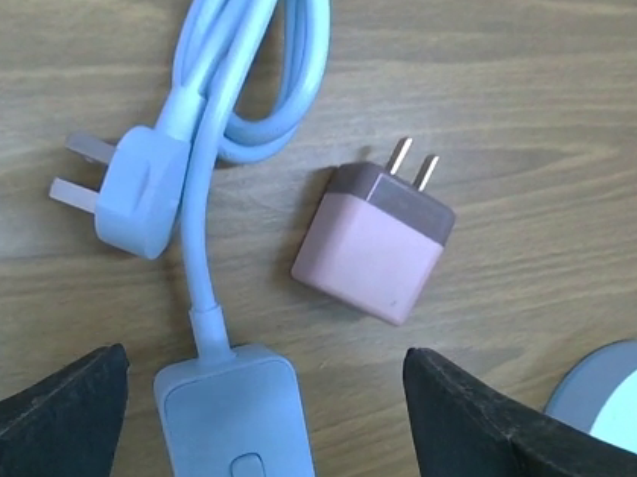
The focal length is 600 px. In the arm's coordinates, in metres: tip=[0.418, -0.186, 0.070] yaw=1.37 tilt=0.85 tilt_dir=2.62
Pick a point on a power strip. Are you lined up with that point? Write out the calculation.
Power strip: pixel (231, 415)
Where the gripper would land if lowered straight down: (225, 333)
Gap right in the picture ≈ 0.000 m
Gap up in the picture ≈ -0.025 m
Picture right, in the arm's axes = (cos(yaw), sin(yaw)) = (cos(1.37), sin(1.37)) = (0.199, 0.980)
Picture up, in the arm's axes = (-sin(yaw), cos(yaw)) = (-0.980, 0.199)
Move = gap right × picture right + gap up × picture up = 0.000 × (0.199, 0.980) + (-0.025) × (-0.980, 0.199) = (0.025, -0.005) m
Target = tip + move = (0.418, -0.186) + (0.025, -0.005) = (0.443, -0.191) m
Length of the move = √(0.025² + (-0.005)²) = 0.025 m
Lined up (within 0.02 m)? 0.025 ≥ 0.02, so no
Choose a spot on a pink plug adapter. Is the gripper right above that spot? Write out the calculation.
Pink plug adapter: pixel (377, 236)
Where the gripper would land if lowered straight down: (225, 333)
Gap right in the picture ≈ 0.049 m
Gap up in the picture ≈ 0.030 m
Picture right, in the arm's axes = (cos(yaw), sin(yaw)) = (cos(1.37), sin(1.37)) = (0.199, 0.980)
Picture up, in the arm's axes = (-sin(yaw), cos(yaw)) = (-0.980, 0.199)
Move = gap right × picture right + gap up × picture up = 0.049 × (0.199, 0.980) + 0.030 × (-0.980, 0.199) = (-0.020, 0.054) m
Target = tip + move = (0.418, -0.186) + (-0.020, 0.054) = (0.398, -0.132) m
Length of the move = √((-0.020)² + 0.054²) = 0.058 m
Lined up (within 0.02 m)? 0.058 ≥ 0.02, so no
